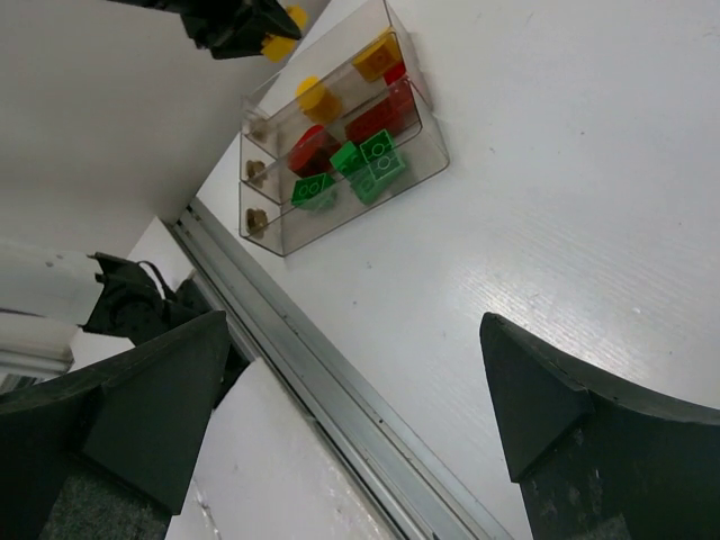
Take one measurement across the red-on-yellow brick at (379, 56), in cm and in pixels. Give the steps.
Physical size ≈ 3.6 cm
Opposite edges: (370, 45), (389, 68)
Apparent size = sqrt((389 - 370)^2 + (68 - 45)^2) = 30 px
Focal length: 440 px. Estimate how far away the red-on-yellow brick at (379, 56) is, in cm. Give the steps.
Depth = focal length * physical size / apparent size = 440 * 3.6 / 30 = 52.8 cm
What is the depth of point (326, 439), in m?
0.405
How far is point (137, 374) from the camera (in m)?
0.093
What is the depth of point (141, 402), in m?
0.094
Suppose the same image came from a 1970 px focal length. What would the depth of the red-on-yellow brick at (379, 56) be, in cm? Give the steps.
Depth = focal length * physical size / apparent size = 1970 * 3.6 / 30 = 236.4 cm
